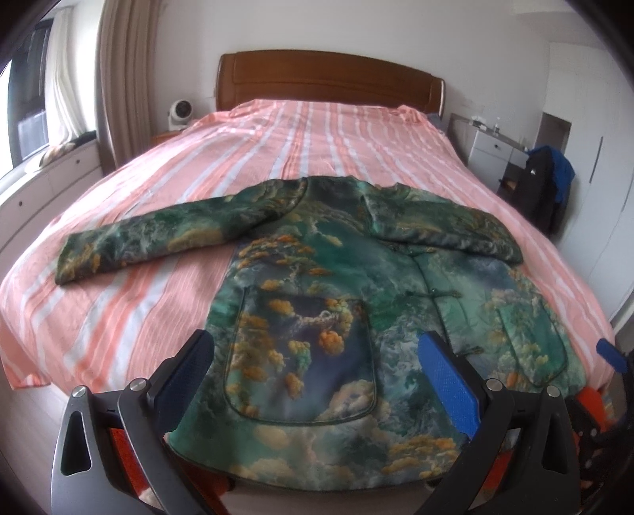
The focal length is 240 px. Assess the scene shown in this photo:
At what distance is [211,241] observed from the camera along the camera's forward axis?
0.340 metres

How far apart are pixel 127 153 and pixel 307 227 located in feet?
6.462

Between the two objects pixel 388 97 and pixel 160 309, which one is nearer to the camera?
pixel 160 309

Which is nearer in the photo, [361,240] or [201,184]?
[361,240]

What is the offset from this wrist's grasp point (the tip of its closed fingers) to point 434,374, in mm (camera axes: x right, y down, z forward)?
(55, 17, -35)

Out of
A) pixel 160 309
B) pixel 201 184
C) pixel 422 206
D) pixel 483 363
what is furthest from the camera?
pixel 201 184

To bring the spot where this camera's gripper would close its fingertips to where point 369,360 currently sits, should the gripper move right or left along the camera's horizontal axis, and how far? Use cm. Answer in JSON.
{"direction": "right", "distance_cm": 5.2}

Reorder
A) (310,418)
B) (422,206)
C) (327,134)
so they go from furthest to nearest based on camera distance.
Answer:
1. (327,134)
2. (422,206)
3. (310,418)

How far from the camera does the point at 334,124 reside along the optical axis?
126.4cm

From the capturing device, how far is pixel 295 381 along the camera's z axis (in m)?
0.201

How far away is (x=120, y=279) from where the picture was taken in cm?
29.6

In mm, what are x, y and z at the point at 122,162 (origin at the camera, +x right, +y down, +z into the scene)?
(-1514, -775, 1369)

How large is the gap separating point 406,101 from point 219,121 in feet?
4.453

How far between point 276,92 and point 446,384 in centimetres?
190.5

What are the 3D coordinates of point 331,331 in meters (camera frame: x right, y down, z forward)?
(0.016, 0.070, 0.243)

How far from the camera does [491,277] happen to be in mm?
328

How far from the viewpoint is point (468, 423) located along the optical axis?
0.059m

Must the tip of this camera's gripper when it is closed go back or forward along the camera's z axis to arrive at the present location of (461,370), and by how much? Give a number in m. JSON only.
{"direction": "back", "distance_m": 0.051}

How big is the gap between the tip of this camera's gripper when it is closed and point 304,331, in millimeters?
116

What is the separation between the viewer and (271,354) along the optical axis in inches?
8.60

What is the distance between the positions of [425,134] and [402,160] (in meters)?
0.780

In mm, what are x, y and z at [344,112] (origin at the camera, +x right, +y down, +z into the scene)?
(180, -953, 1368)

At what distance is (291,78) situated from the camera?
55.50 inches

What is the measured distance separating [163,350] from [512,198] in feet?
7.042

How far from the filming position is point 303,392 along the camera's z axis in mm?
195

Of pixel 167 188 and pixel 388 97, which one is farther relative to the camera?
pixel 388 97

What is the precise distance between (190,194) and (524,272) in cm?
78.7
